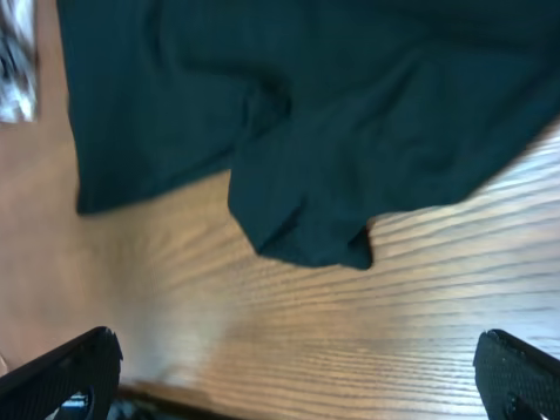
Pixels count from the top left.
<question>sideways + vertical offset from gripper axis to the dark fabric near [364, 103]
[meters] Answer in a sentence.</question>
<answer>The gripper should go 0.045 meters right and 0.029 meters up.</answer>
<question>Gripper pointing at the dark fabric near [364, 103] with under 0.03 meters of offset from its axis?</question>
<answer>No</answer>
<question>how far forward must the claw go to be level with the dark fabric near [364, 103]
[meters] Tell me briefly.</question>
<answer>Roughly 0.194 meters.</answer>
